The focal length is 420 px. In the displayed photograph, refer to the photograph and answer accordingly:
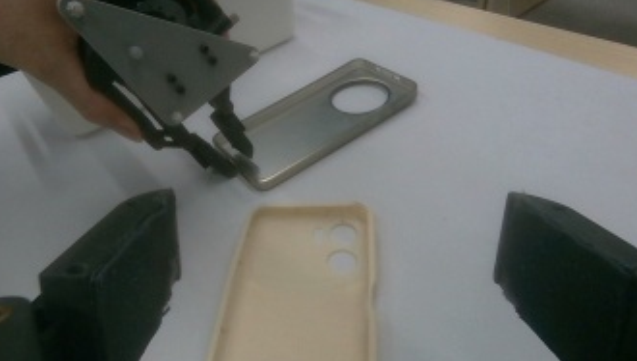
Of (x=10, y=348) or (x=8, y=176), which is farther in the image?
(x=8, y=176)

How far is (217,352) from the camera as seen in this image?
0.21m

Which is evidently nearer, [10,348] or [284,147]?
[10,348]

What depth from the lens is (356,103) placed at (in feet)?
1.21

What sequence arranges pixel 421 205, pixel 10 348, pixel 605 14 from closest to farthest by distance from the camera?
pixel 10 348, pixel 421 205, pixel 605 14

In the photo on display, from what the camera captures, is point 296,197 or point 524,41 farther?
point 524,41

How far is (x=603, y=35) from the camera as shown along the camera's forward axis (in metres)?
1.74

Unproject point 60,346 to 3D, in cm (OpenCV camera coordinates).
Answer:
(-4.0, 2.6, 6.3)

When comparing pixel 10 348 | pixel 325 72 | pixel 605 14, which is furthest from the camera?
pixel 605 14

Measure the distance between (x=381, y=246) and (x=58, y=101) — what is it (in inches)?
11.55

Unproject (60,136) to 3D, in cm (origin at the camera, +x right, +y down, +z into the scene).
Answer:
(-24.1, -4.2, 38.0)

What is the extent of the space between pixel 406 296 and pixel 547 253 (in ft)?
0.50

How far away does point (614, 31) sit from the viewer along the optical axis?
1749 mm

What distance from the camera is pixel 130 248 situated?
0.233ft

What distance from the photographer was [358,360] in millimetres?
205

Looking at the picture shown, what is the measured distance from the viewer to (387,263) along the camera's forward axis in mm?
246

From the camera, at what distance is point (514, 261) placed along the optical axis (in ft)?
0.31

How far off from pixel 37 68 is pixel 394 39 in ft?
1.11

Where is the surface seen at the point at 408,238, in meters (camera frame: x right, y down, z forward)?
(0.054, 0.035, 0.258)

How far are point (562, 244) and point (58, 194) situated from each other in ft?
1.14

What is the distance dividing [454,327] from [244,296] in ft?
0.37

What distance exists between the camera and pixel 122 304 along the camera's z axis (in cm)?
6.8

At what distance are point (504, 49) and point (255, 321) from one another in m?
0.35
